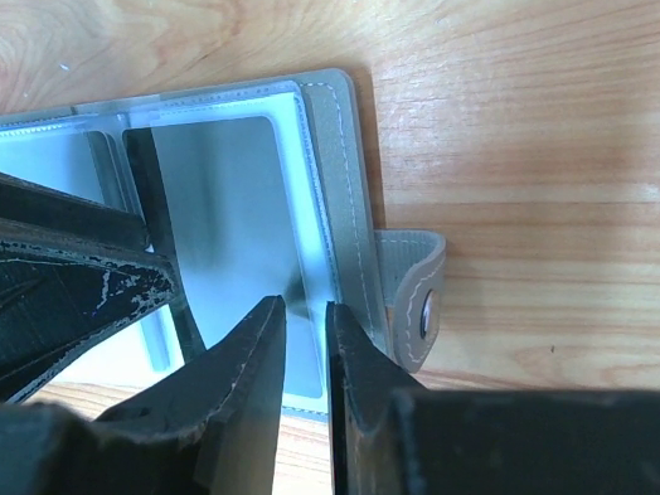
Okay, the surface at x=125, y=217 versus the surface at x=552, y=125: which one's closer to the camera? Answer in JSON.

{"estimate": "surface at x=552, y=125"}

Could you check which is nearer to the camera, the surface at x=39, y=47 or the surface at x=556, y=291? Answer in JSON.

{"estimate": "surface at x=556, y=291"}

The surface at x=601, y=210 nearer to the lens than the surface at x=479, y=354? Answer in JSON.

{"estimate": true}

